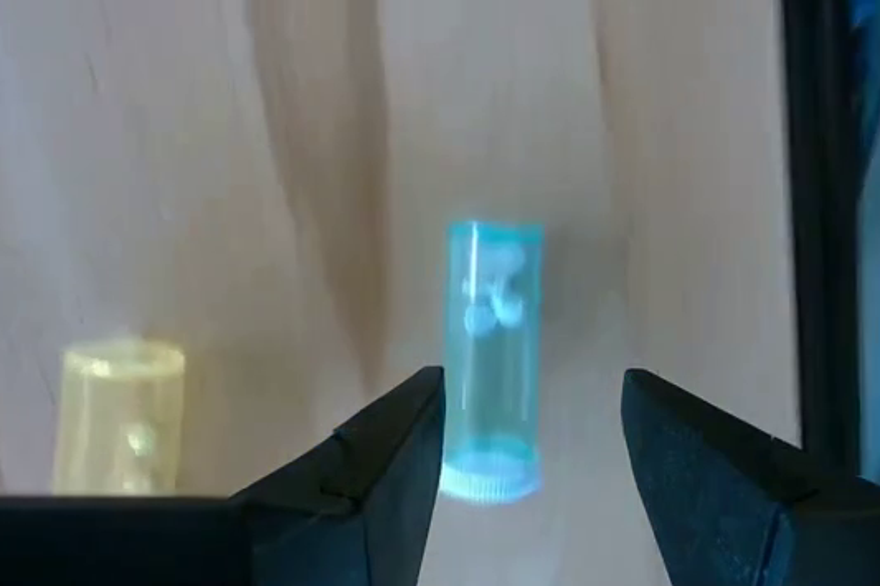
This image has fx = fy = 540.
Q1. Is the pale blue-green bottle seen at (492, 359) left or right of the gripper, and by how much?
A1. Left 1.1 centimetres.

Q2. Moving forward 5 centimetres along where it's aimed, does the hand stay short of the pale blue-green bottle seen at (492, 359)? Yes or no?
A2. No.

